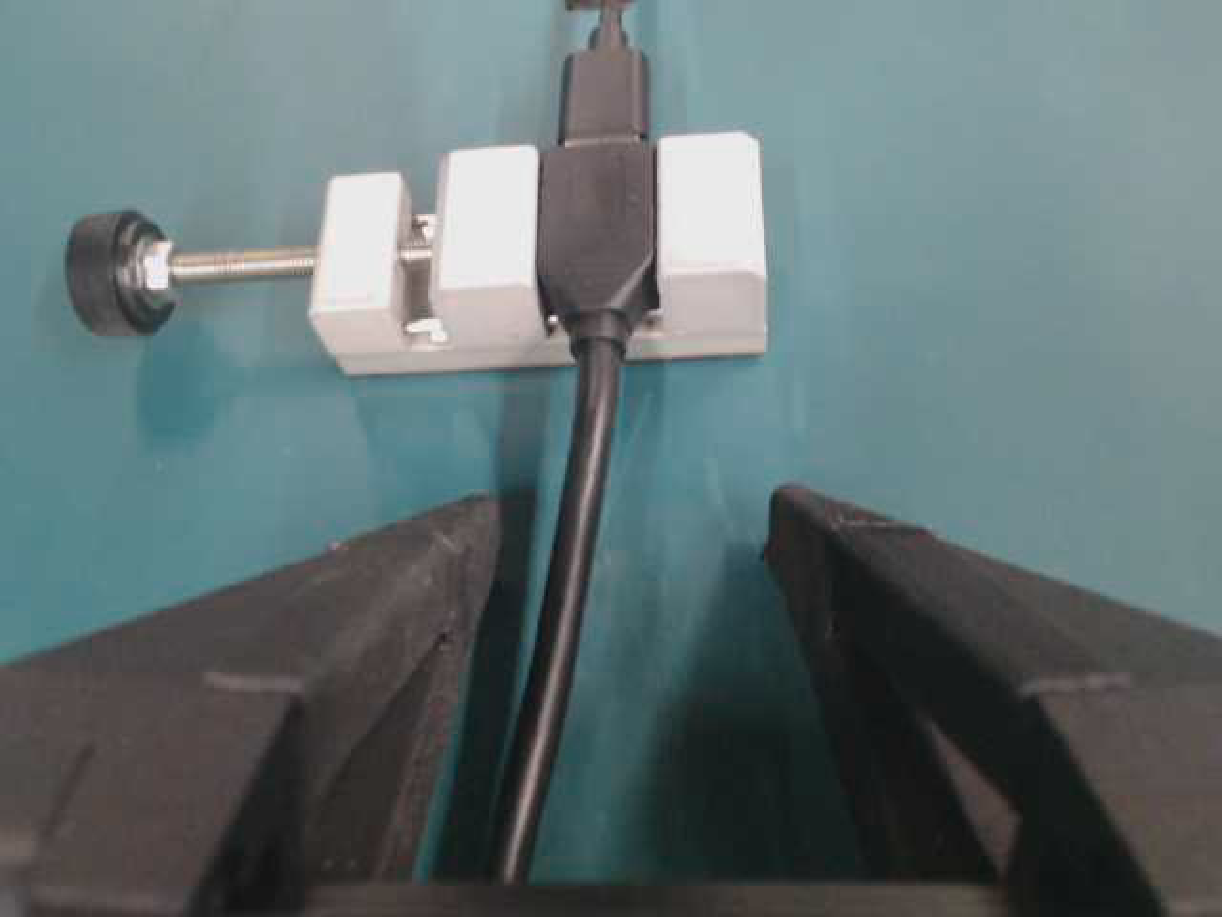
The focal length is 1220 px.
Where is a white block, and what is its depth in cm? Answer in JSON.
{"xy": [711, 180], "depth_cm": 14.9}
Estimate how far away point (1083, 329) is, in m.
0.161
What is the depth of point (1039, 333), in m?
0.162
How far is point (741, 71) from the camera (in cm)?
18.7
